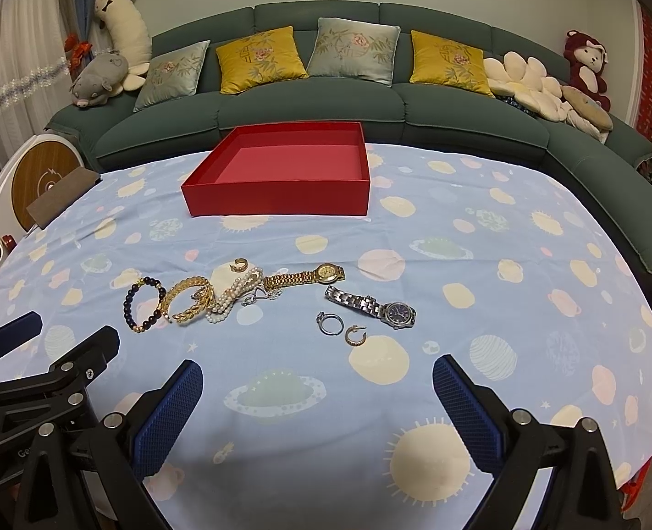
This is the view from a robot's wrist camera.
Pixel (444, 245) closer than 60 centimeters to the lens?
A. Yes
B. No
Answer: A.
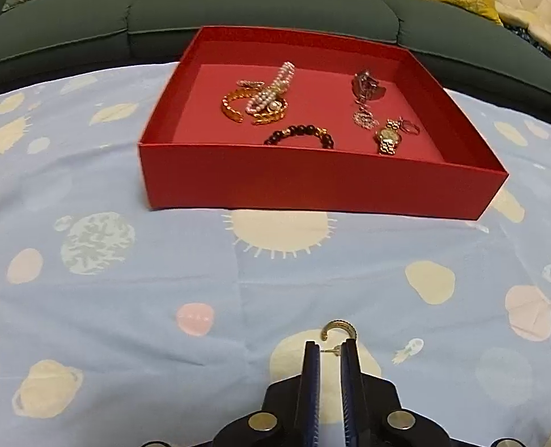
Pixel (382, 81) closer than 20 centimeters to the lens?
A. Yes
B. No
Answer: B.
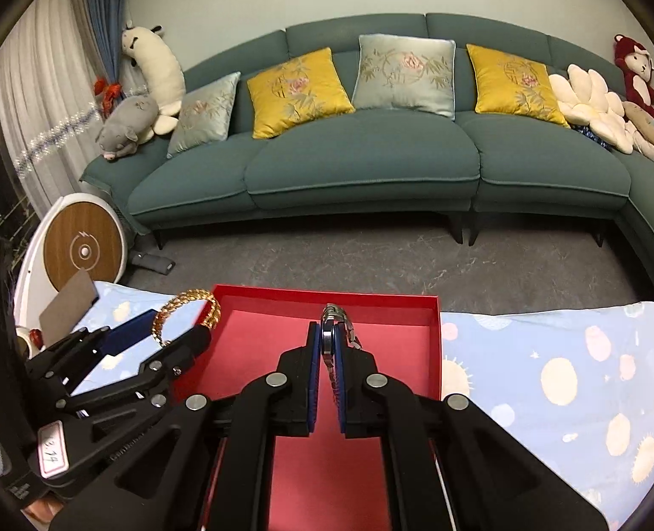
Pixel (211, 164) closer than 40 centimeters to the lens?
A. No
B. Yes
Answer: A.
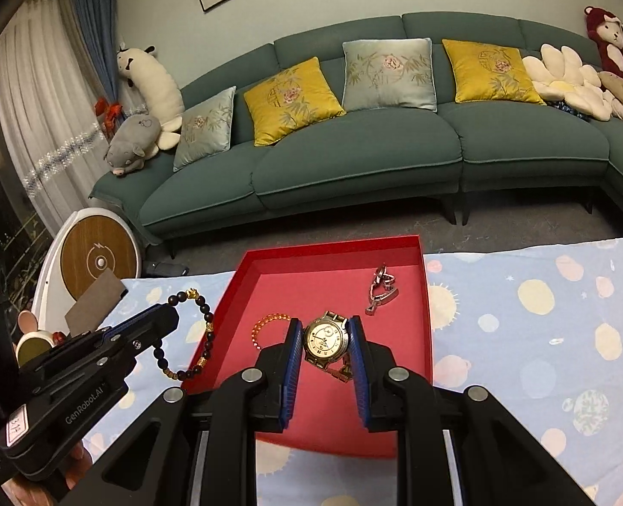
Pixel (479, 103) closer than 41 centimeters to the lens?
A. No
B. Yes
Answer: A.
